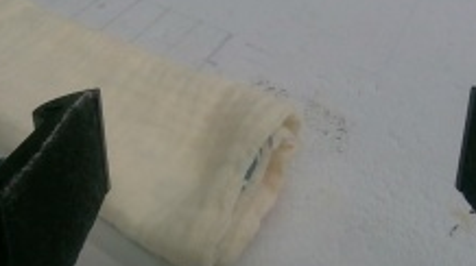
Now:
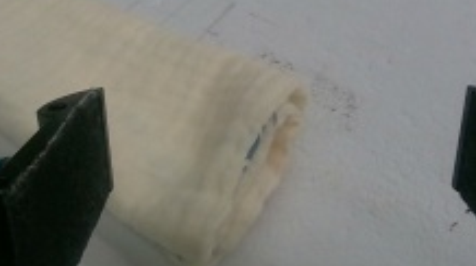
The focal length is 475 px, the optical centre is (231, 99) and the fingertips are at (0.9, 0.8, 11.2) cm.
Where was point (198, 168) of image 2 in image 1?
[200, 188]
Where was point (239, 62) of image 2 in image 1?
[237, 89]
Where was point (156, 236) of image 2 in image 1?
[161, 251]
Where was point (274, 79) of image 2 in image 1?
[270, 105]
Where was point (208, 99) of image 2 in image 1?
[209, 125]
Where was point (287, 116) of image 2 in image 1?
[282, 140]
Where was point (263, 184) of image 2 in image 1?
[260, 202]
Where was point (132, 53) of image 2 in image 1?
[138, 83]
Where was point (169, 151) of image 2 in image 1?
[173, 173]
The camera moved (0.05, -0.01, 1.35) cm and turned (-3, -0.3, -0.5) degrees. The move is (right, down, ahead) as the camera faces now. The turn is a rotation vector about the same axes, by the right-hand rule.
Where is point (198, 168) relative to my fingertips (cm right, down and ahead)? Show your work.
Same point in image 1: (200, 188)
Lens distortion: small
Corrected for the turn = (200, 188) rotated by (3, 0.3, 0.5) degrees = (202, 162)
Parallax in y = 162 - 168 = -6 px, too small to triangulate
Depth ~ 14.4 cm
Right of the camera = (x - centre x) * depth / focal length = (198 - 231) * 14.4 / 475 = -1.0 cm
Down from the camera = (y - centre y) * depth / focal length = (168 - 99) * 14.4 / 475 = 2.1 cm
From the fingertips = (right, down, depth) - fingertips = (-1.0, 2.1, 14.4) - (0.9, 0.8, 11.2) = (-1.9, 1.3, 3.2) cm
Between the fingers? no
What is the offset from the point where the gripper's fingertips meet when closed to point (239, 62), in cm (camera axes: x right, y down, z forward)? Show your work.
Same point in image 1: (237, 89)
Lens distortion: small
Corrected for the turn = (237, 89) rotated by (3, 0.3, 0.5) degrees = (240, 64)
Parallax in y = 64 - 62 = 2 px, too small to triangulate
Depth ~ 17.0 cm
Right of the camera = (x - centre x) * depth / focal length = (239 - 231) * 17.0 / 475 = 0.3 cm
Down from the camera = (y - centre y) * depth / focal length = (62 - 99) * 17.0 / 475 = -1.3 cm
From the fingertips = (right, down, depth) - fingertips = (0.3, -1.3, 17.0) - (0.9, 0.8, 11.2) = (-0.6, -2.1, 5.8) cm
Between the fingers? no
